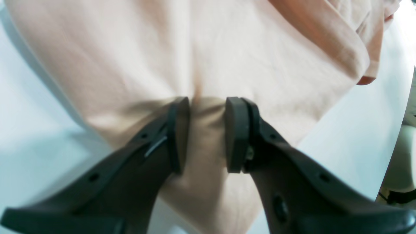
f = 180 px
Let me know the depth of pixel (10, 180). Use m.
0.078 meters.

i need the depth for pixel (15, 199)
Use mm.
78 millimeters.

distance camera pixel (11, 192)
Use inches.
3.1 inches.

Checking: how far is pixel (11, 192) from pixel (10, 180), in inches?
0.2 inches.

